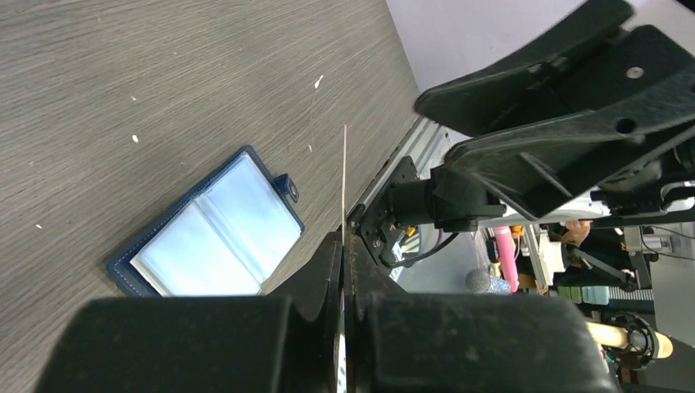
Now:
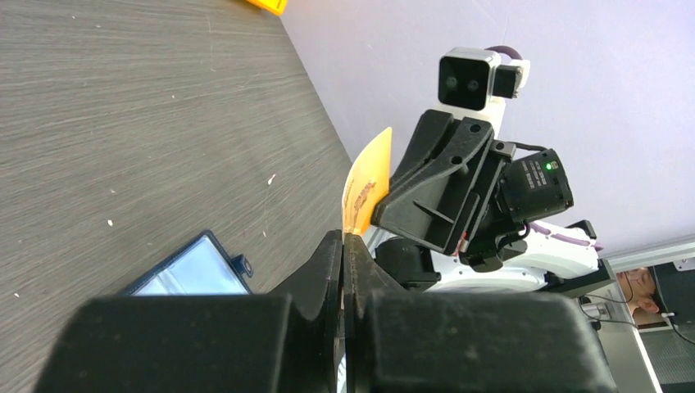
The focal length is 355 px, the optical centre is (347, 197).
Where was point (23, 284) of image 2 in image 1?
[44, 214]
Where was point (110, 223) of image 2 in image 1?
[135, 138]
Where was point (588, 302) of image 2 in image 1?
[651, 233]
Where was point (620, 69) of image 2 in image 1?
out of view
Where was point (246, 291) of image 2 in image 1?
[291, 215]
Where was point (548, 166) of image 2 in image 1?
out of view
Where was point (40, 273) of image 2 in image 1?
[62, 201]
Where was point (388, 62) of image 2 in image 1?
out of view
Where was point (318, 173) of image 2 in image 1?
[371, 74]
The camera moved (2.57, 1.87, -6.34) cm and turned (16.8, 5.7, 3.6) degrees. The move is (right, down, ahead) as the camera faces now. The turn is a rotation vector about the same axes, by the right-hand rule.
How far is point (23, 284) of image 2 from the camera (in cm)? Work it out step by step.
Match in image 1: (44, 214)
Lens distortion: small
Corrected for the turn = (44, 214) rotated by (-16.8, -5.7, -3.6) degrees = (-44, 355)
Parallax in y = 355 - 284 = 71 px
Pixels from centre = 355 - 197 = 158 px
Depth = (focal length × move down - pixels from centre × move ahead) / parallax = (355 × 1.87 - 158 × (-6.34)) / 71 = (663.85 - (-1001.72)) / 71 = 1665.57 / 71 = 23.5 cm
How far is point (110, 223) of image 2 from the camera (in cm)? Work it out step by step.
Match in image 1: (135, 138)
Lens distortion: small
Corrected for the turn = (135, 138) rotated by (-16.8, -5.7, -3.6) degrees = (84, 258)
Parallax in y = 258 - 223 = 35 px
Pixels from centre = 258 - 197 = 61 px
Depth = (focal length × move down - pixels from centre × move ahead) / parallax = (355 × 1.87 - 61 × (-6.34)) / 35 = (663.85 - (-386.74)) / 35 = 1050.59 / 35 = 30.0 cm
